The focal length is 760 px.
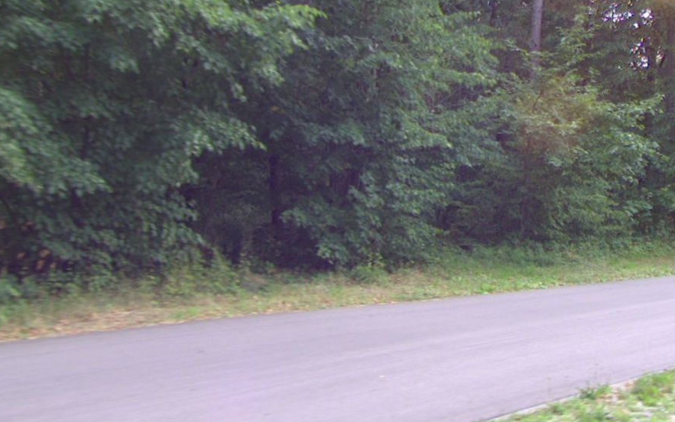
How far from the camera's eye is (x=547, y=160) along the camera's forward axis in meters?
15.4

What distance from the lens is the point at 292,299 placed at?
9.32 metres

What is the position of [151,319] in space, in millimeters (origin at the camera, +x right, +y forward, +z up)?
(-1904, 7773, -1066)

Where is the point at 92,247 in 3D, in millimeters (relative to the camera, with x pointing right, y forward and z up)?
(-3333, 10299, -471)

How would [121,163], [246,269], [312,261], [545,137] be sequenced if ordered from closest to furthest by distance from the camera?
1. [121,163]
2. [246,269]
3. [312,261]
4. [545,137]

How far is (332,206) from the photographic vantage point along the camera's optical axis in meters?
12.0

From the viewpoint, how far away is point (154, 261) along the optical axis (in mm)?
9985

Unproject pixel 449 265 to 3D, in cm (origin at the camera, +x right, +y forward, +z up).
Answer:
(192, 1304, -91)

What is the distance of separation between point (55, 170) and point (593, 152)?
1012cm

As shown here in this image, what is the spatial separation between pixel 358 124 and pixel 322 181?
1.26m

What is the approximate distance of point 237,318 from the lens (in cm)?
794

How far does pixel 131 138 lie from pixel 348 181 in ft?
16.4

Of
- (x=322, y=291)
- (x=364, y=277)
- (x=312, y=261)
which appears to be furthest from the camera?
(x=312, y=261)

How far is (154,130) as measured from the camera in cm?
912

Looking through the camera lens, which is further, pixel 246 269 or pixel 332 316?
pixel 246 269

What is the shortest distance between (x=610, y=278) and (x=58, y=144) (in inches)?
363

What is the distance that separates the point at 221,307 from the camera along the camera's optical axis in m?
8.49

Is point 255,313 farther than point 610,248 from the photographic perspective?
No

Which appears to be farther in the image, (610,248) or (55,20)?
(610,248)

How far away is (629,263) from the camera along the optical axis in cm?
1501

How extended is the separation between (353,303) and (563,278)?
495cm

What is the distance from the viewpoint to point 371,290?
10294 millimetres

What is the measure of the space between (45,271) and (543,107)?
32.5ft
